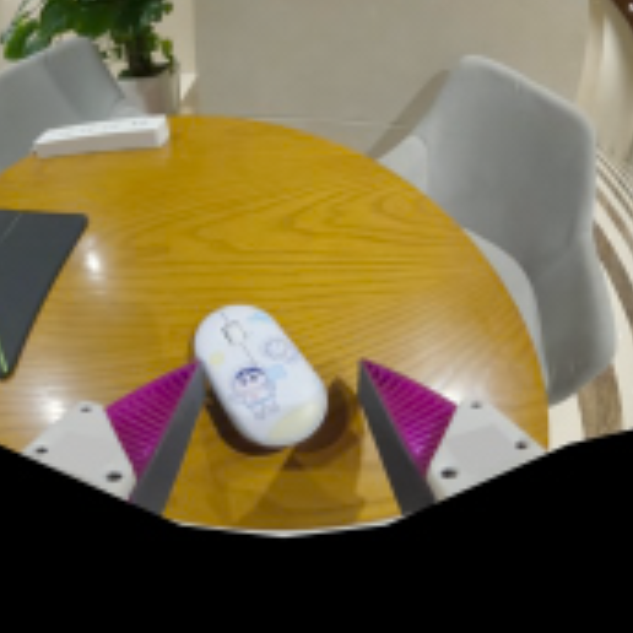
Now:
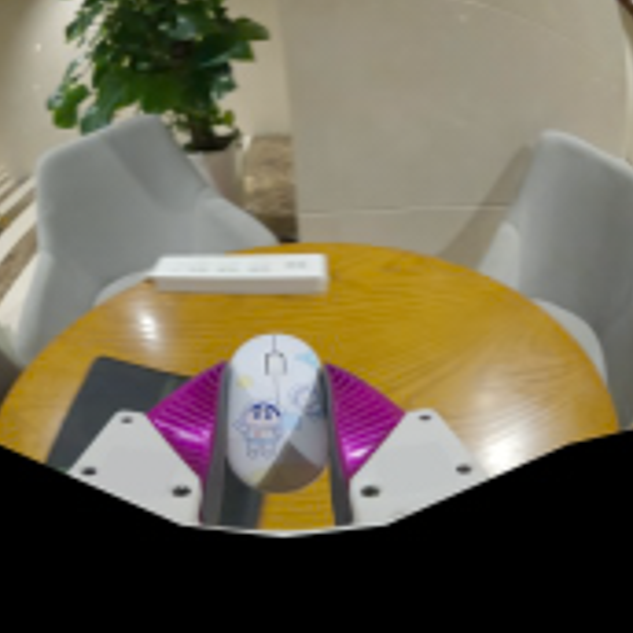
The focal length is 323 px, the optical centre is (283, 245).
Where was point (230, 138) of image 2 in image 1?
[165, 65]
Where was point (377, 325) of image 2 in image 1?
[198, 169]
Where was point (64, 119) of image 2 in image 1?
[13, 52]
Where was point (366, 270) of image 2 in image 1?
[211, 133]
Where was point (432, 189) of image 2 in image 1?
[338, 102]
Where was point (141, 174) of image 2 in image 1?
[67, 89]
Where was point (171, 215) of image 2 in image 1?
hidden
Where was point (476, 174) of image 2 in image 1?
[387, 92]
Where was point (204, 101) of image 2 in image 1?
[134, 25]
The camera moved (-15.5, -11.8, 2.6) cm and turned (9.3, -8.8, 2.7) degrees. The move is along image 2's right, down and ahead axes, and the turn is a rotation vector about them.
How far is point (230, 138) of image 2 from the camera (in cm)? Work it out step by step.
In image 1: (165, 65)
Lens distortion: too large to triangulate
Estimated depth ≈ 171.4 cm
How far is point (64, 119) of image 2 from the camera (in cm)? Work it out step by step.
In image 1: (13, 52)
Lens distortion: too large to triangulate
Estimated depth ≈ 122.3 cm
